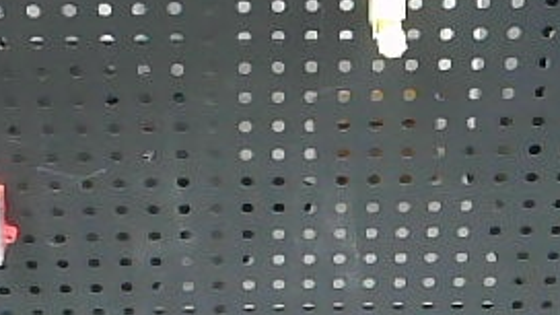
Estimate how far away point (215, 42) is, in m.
0.473
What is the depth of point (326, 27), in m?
0.469
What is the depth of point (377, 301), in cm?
53.6
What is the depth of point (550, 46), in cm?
47.5
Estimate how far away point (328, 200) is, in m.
0.509
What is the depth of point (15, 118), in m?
0.482
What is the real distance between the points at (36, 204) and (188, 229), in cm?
7.7
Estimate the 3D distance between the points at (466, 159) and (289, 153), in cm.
8.7
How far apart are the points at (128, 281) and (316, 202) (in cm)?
10.8
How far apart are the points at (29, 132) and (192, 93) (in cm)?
8.1
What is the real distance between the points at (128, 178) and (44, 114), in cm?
5.2
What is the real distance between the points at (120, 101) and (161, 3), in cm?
5.5
